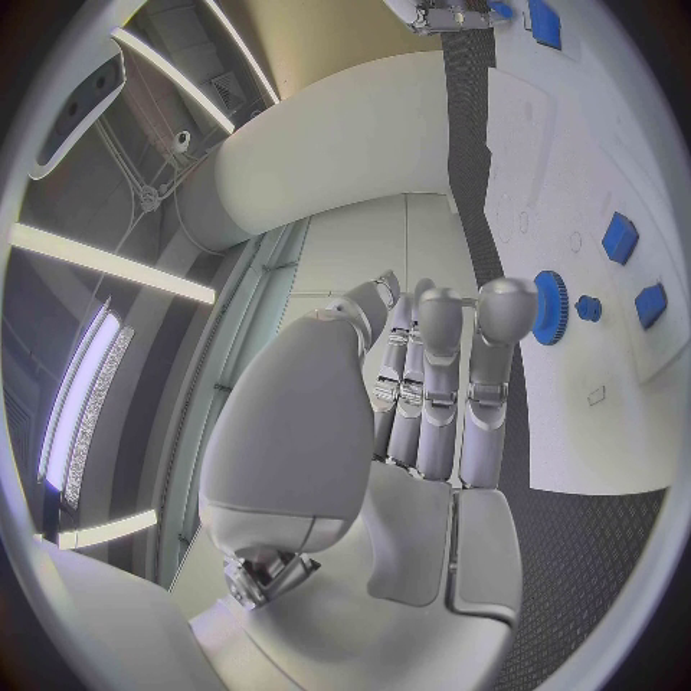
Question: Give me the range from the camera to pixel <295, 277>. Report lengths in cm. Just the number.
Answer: 142.1

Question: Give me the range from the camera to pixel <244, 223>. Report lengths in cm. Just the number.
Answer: 139.9

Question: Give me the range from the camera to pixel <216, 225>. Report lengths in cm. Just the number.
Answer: 136.1

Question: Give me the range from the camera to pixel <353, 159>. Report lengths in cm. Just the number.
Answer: 102.5

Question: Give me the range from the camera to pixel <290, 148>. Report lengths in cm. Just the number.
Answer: 95.9

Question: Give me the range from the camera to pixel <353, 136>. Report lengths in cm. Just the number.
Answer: 90.2

